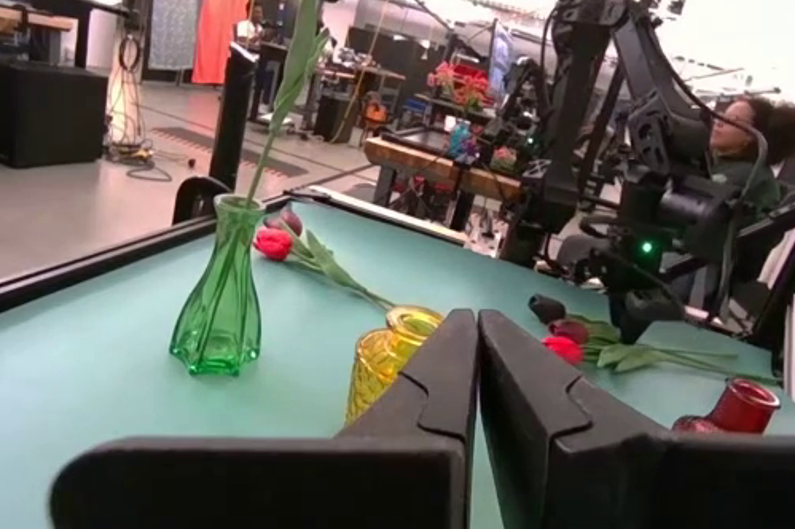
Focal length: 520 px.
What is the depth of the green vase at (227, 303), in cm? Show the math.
Real size ~ 13.3 cm
Opposite edges: (207, 373), (256, 203)
Size in pixels = sqrt((256 - 207)**2 + (373 - 203)**2) = 177 px
Depth = focal length * real size / size in pixels = 520 * 13.3 / 177 = 39.1 cm
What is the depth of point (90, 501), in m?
0.035
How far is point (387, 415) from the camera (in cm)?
6.3
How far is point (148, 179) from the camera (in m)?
3.366
